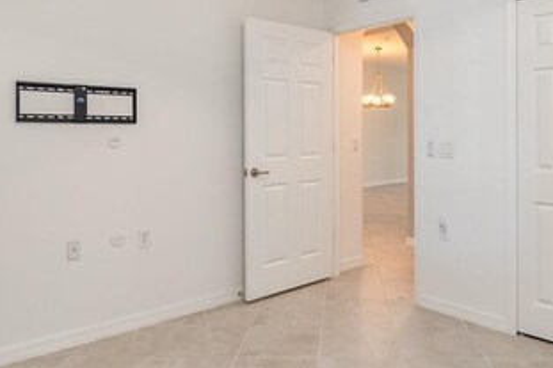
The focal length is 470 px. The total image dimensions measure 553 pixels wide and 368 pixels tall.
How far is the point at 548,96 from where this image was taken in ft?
8.47

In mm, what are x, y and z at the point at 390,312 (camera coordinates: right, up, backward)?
(837, -900, -3354)

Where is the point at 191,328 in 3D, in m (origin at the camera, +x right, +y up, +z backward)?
(-0.53, -0.93, -3.31)

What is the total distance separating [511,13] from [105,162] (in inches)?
109

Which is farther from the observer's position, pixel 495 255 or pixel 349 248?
pixel 349 248

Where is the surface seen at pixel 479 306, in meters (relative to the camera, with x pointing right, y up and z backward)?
(1.38, -0.81, -3.06)

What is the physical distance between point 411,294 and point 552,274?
3.93 ft

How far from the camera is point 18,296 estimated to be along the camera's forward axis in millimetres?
2974

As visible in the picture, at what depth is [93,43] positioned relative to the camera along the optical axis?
10.0 ft

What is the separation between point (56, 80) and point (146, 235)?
1.14m

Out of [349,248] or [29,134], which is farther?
[349,248]

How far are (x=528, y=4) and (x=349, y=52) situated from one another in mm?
1821

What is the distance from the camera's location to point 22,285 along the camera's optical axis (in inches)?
117

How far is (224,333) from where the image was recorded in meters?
3.19

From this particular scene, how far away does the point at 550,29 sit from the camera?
2.54 metres

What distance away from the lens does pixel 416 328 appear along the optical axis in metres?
3.07

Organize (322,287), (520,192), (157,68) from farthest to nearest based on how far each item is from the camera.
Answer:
(322,287) → (157,68) → (520,192)

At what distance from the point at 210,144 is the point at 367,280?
1774 millimetres

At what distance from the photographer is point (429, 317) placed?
3233 millimetres

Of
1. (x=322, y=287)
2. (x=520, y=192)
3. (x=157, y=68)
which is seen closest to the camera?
(x=520, y=192)

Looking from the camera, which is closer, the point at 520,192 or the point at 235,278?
the point at 520,192

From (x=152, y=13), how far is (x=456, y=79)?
2148mm

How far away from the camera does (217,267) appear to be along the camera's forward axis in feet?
12.2
